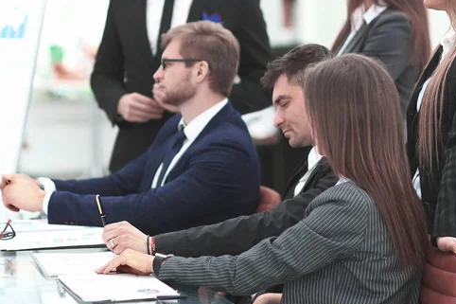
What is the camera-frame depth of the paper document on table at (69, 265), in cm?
351.2
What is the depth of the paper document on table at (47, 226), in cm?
389.8
